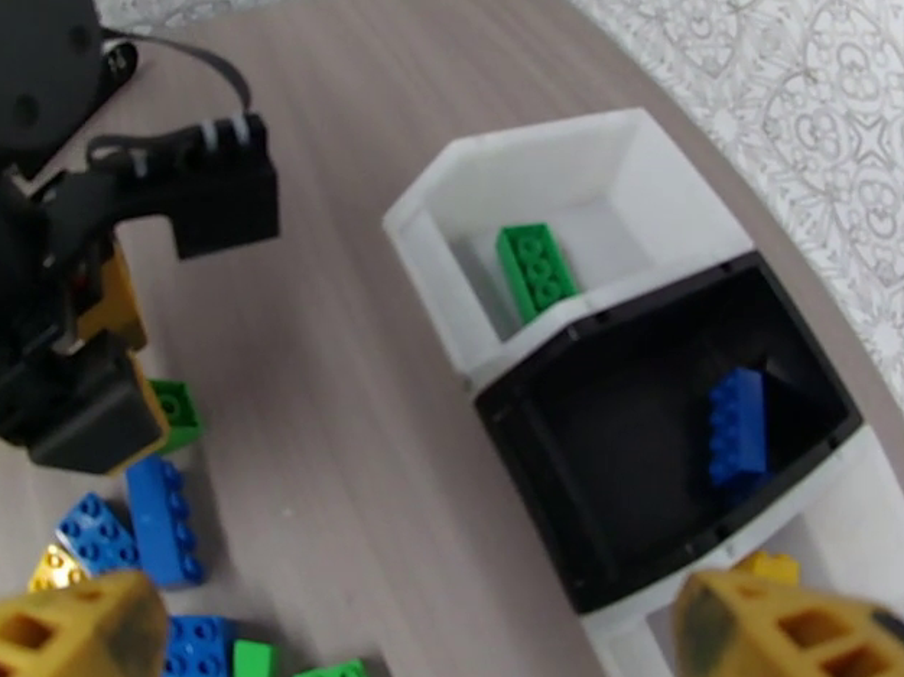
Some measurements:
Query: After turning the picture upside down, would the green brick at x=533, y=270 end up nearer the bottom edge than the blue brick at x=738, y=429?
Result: Yes
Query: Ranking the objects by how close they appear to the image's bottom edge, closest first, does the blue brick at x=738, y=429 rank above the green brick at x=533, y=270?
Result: Yes
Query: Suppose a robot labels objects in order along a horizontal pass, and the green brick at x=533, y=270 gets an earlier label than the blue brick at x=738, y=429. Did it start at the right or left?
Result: Left
